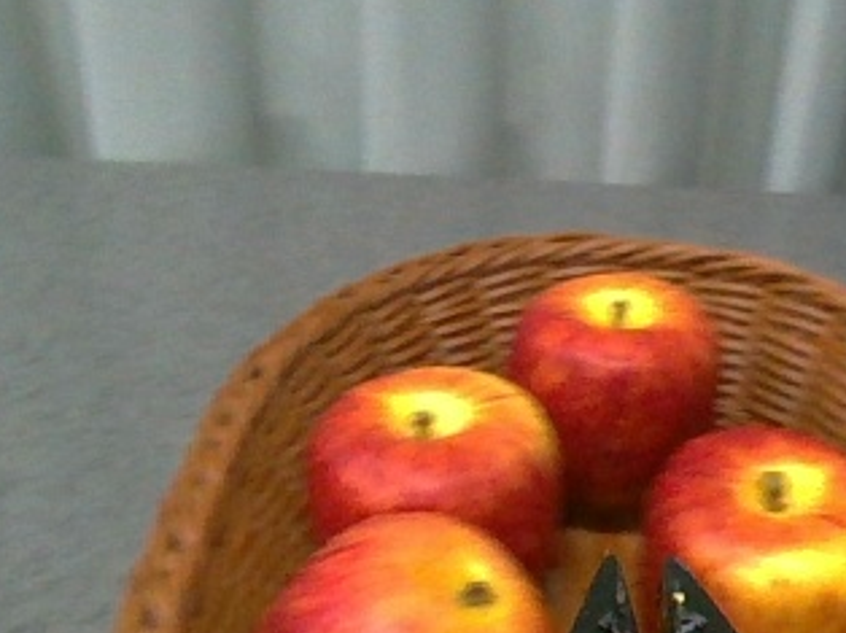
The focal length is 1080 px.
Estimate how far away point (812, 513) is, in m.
0.272
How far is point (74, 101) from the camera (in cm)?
67.5
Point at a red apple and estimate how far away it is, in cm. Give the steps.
Position in the image: (453, 440)
Edge pixels: (311, 441), (562, 479)
Size in the image = √((562 − 311)² + (479 − 441)²) = 254 px
Physical size ≈ 6.9 cm
Distance = focal length × physical size / size in the image = 1080 × 6.9 / 254 = 29.3 cm
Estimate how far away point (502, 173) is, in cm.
67.8
